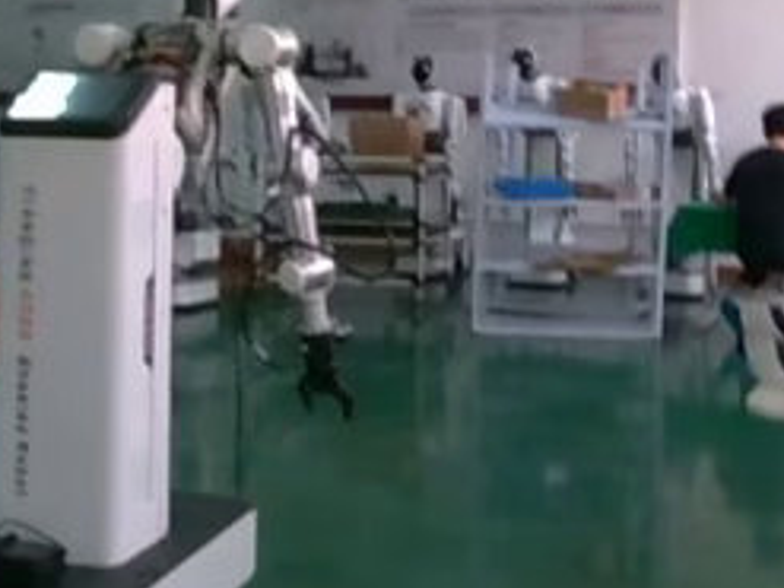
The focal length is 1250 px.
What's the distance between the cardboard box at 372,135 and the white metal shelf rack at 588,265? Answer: 156.0 cm
